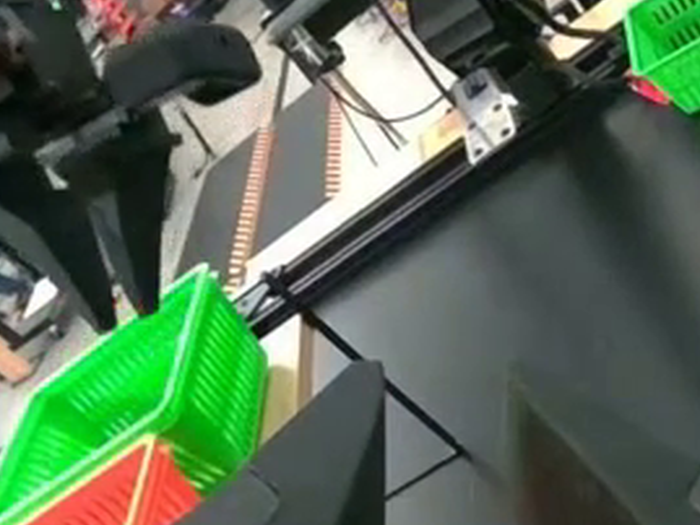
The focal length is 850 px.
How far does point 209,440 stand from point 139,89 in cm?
16.3

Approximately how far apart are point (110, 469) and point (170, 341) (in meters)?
0.127

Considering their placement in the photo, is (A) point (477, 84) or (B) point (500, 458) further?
(A) point (477, 84)

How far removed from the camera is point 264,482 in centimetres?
7.2

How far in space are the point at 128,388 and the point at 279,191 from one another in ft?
9.908

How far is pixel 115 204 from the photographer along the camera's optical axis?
0.356 meters

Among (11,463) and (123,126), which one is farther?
(11,463)

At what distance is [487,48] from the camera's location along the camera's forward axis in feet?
2.275

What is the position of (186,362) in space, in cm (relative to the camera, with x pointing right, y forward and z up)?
(-7.6, 39.3, -4.6)

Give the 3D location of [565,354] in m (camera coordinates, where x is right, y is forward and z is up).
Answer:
(0.138, 0.538, -0.059)

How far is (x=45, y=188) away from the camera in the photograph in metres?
0.368

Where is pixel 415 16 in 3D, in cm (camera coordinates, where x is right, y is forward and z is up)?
(5.2, 66.9, 19.7)

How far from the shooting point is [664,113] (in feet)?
2.080

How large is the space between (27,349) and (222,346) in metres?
4.193

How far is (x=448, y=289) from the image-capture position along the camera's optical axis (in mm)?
681

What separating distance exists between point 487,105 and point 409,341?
0.803 ft

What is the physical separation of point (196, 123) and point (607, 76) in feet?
14.211

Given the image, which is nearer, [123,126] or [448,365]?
[123,126]

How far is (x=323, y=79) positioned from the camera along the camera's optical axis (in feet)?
4.213

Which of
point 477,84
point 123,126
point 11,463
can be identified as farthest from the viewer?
point 477,84

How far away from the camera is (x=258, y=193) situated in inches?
143.24

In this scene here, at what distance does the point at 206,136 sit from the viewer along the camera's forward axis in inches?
185.19

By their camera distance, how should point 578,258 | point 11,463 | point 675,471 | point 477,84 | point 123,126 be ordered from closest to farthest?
point 675,471 < point 123,126 < point 11,463 < point 578,258 < point 477,84
